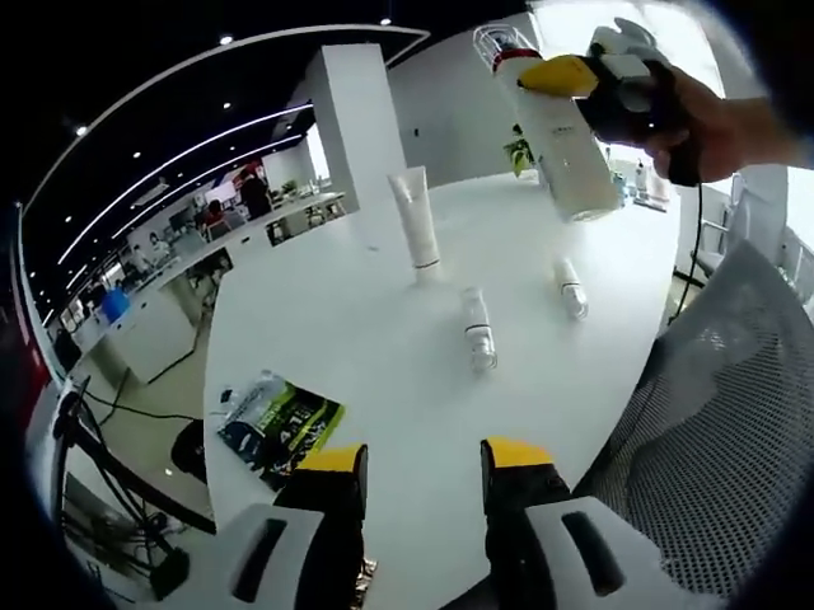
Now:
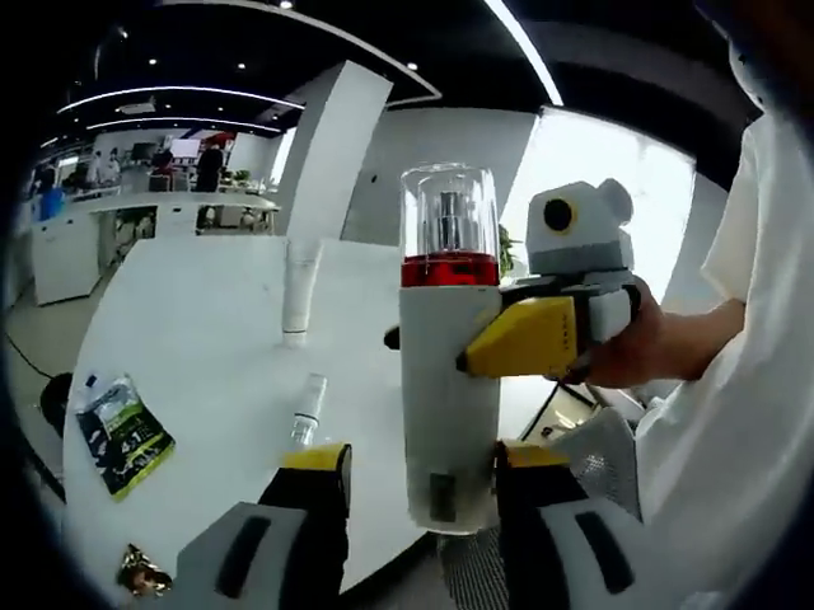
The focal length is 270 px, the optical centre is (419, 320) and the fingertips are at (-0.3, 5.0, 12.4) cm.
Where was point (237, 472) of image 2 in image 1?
[425, 406]
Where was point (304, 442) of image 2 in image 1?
[485, 351]
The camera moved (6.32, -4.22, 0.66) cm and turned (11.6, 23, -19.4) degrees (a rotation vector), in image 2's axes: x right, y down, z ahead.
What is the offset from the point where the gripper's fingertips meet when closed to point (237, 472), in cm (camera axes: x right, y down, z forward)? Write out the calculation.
Same point in image 1: (425, 406)
Lens distortion: too large to triangulate
Depth by eye ~ 18.8 cm
Right of the camera ~ -18.0 cm
Down from the camera ~ 15.0 cm
From the fingertips = (right, down, depth) - fingertips = (-18.0, 15.0, 18.8) - (-0.3, 5.0, 12.4) = (-17.7, 10.0, 6.4) cm
Is that point where the fingertips would close? no
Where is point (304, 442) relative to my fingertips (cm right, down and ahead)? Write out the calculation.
Same point in image 1: (485, 351)
Lens distortion: too large to triangulate
Depth by eye ~ 23.8 cm
Right of the camera ~ -11.8 cm
Down from the camera ~ 12.6 cm
From the fingertips = (right, down, depth) - fingertips = (-11.8, 12.6, 23.8) - (-0.3, 5.0, 12.4) = (-11.5, 7.6, 11.4) cm
Is that point where the fingertips would close? no
